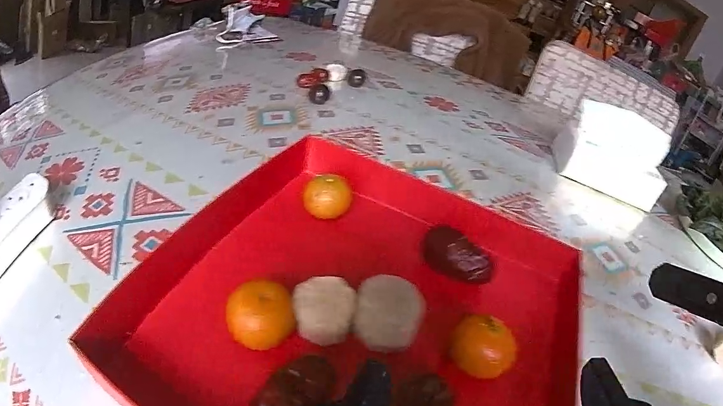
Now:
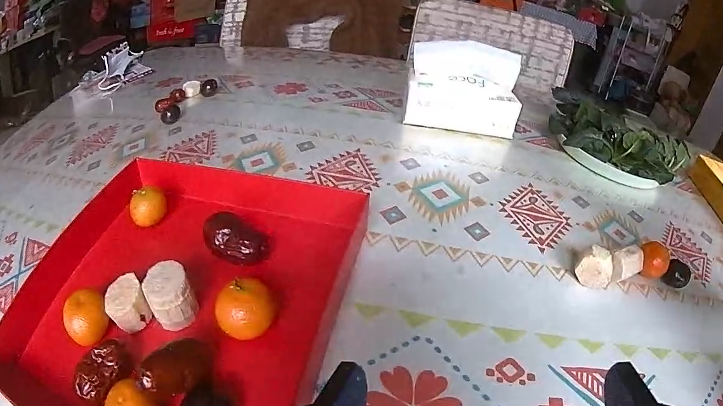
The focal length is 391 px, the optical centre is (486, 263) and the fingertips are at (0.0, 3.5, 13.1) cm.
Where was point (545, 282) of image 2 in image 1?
[696, 356]
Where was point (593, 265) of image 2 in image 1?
out of view
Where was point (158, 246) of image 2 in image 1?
[342, 245]
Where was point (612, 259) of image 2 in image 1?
out of view
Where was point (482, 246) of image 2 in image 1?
[648, 316]
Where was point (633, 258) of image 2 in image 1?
out of view
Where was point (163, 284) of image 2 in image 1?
[397, 305]
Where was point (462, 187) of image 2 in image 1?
[623, 254]
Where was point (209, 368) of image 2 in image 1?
out of view
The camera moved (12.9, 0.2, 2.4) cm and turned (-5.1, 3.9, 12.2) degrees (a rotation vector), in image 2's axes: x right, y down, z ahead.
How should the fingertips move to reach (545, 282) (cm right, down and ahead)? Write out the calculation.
Match in image 1: (696, 356)
Lens distortion: too large to triangulate
Depth ≈ 29.9 cm
Right of the camera = (x - centre x) × depth / focal length = (545 - 486) × 29.9 / 391 = 4.5 cm
Down from the camera = (y - centre y) × depth / focal length = (282 - 263) × 29.9 / 391 = 1.5 cm
From the fingertips = (right, down, depth) - fingertips = (4.5, 1.5, 29.9) - (0.0, 3.5, 13.1) = (4.5, -2.0, 16.8) cm
Between the fingers? no
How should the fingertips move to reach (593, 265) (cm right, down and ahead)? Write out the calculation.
Match in image 1: out of view, so can't triangulate
Depth ≈ 29.2 cm
Right of the camera ≈ 8.2 cm
Down from the camera ≈ 0.1 cm
From the fingertips = (right, down, depth) - fingertips = (8.2, 0.1, 29.2) - (0.0, 3.5, 13.1) = (8.2, -3.4, 16.1) cm
Between the fingers? no
